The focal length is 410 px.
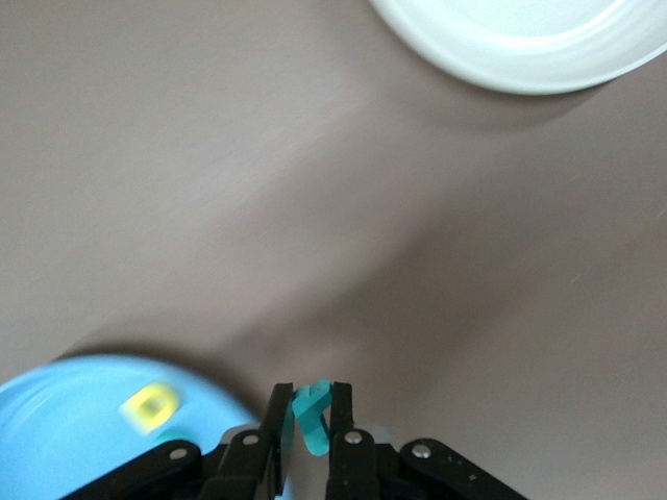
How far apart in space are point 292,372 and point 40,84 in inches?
8.15

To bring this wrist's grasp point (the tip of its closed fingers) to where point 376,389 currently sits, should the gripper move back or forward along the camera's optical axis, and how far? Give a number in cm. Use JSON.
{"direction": "forward", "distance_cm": 8.5}

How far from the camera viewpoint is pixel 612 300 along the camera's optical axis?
243 millimetres

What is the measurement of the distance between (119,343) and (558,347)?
26.5cm

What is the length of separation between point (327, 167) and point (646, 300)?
0.21 meters

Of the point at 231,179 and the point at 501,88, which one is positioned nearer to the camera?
the point at 501,88

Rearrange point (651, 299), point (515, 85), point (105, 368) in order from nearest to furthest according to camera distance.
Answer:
1. point (515, 85)
2. point (105, 368)
3. point (651, 299)

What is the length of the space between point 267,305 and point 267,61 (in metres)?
0.13

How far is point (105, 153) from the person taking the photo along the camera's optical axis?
21.6cm

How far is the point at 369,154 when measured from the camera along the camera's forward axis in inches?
8.70

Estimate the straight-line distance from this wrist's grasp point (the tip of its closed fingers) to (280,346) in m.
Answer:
0.08

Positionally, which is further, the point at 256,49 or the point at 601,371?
the point at 601,371

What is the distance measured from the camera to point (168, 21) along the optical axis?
204 millimetres

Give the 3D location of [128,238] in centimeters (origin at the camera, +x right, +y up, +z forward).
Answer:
(-11.7, 0.9, 22.5)

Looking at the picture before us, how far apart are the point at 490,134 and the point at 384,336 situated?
0.427ft

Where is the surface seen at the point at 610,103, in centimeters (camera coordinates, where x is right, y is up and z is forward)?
(15.0, 8.3, 22.0)

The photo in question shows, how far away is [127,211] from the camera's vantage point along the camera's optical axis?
22.2 cm

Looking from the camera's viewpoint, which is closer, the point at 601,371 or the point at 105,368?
the point at 105,368

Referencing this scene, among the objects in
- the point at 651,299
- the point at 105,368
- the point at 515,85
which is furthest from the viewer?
the point at 651,299

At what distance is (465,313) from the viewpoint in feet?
0.79

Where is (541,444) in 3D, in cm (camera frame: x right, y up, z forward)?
(13.4, -12.4, 26.2)

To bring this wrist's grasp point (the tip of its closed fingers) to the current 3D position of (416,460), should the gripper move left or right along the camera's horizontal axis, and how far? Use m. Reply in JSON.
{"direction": "right", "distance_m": 0.031}

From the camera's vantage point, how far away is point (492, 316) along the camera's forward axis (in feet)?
0.80

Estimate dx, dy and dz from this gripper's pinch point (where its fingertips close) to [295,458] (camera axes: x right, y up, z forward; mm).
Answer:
(-16, -68, 92)

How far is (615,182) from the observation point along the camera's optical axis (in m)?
0.23

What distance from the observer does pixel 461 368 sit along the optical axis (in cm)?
24.9

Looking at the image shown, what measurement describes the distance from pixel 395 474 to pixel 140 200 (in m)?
0.19
